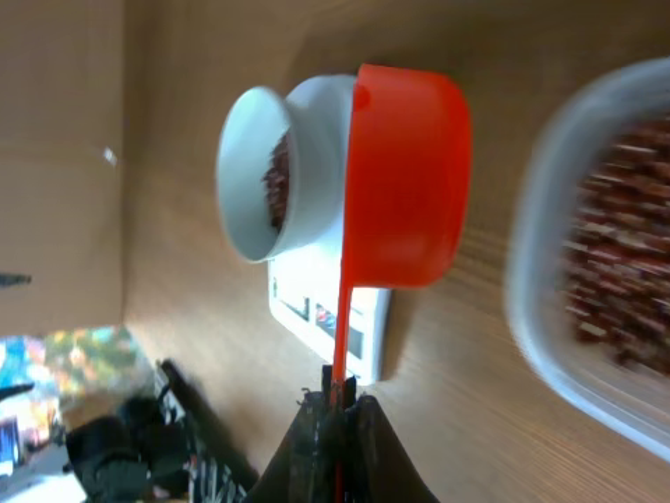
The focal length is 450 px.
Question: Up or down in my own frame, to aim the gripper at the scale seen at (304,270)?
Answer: It's down in the gripper's frame.

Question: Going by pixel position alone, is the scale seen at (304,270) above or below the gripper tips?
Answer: In the photo, the scale seen at (304,270) is above the gripper tips.

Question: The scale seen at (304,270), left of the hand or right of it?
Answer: Should be left.

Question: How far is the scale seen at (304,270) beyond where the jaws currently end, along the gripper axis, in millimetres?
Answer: Approx. 273 millimetres.

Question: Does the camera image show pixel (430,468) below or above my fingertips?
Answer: Pixel (430,468) appears below the fingertips in the camera image.

